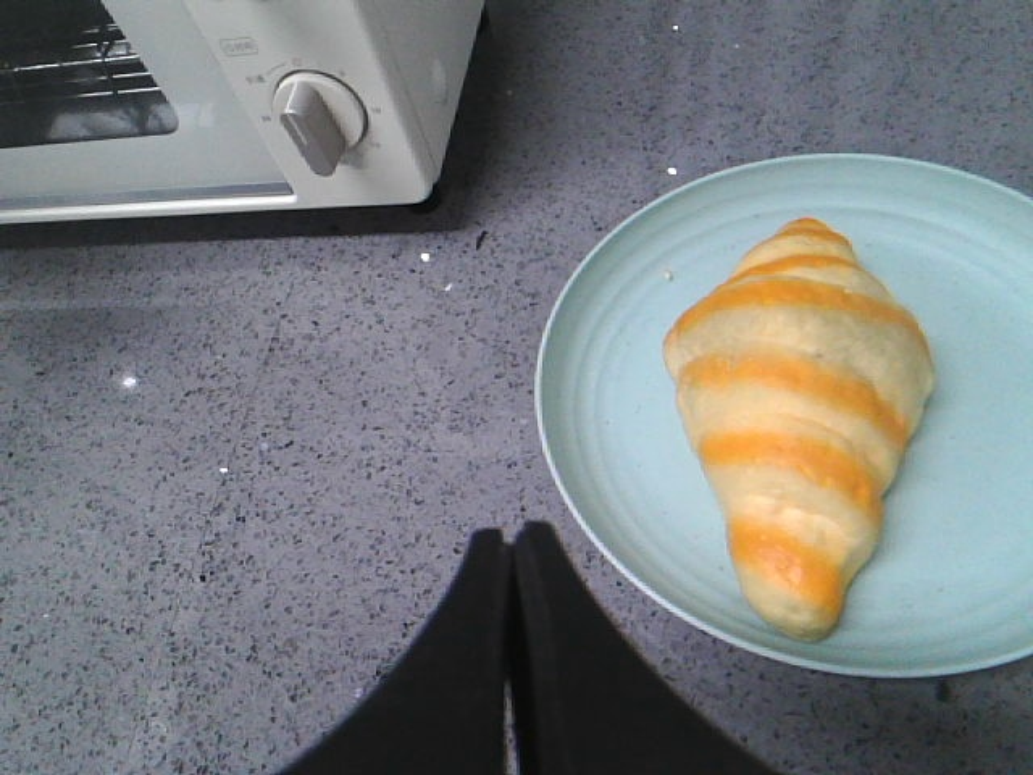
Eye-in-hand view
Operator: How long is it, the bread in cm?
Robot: That's around 11.5 cm.
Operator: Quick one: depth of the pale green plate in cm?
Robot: I'd say 30.1 cm.
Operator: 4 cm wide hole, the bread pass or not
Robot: No
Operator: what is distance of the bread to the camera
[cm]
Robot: Roughly 23.6 cm.
